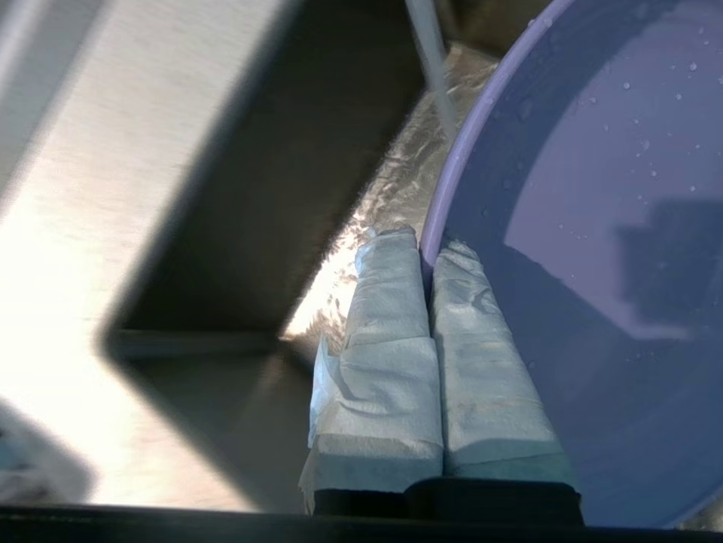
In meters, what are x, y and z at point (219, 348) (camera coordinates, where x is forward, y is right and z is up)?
(0.435, -0.127, -0.069)

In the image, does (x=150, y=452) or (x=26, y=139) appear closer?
(x=150, y=452)

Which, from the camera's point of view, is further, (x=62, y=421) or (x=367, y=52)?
(x=367, y=52)

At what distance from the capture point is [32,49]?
1.238 feet

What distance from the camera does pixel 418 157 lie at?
0.506 meters

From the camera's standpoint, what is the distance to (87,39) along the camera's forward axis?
39.2 centimetres

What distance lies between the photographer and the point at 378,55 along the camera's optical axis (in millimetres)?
430

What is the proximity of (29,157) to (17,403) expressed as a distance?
18.8cm

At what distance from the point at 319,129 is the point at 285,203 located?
70 millimetres

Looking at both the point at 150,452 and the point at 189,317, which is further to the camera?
the point at 189,317

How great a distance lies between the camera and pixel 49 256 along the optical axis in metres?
0.364

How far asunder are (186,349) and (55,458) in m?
0.114

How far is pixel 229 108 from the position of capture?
0.335m

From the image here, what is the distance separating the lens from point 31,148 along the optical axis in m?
0.384

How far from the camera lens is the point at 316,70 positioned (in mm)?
381

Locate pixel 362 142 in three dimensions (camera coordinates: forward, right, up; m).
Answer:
(0.475, 0.001, 0.127)

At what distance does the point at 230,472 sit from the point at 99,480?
0.334 ft

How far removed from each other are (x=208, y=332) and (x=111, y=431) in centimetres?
11.7

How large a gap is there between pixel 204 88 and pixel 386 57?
7.10 inches

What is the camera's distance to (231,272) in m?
0.415

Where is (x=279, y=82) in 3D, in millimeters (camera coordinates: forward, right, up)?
(357, -61, 139)
